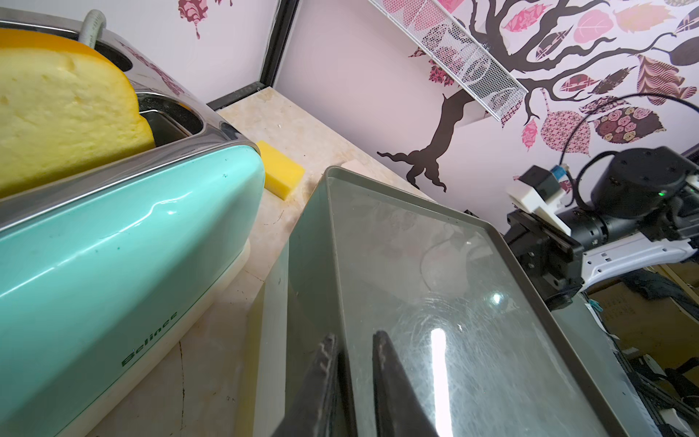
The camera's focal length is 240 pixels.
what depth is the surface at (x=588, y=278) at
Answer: 34.9 centimeters, roughly.
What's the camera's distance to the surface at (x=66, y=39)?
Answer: Its depth is about 10.7 centimeters.
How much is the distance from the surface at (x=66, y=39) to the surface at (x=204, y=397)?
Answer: That's roughly 25.6 centimeters.
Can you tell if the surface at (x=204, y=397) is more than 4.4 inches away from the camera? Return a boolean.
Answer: True
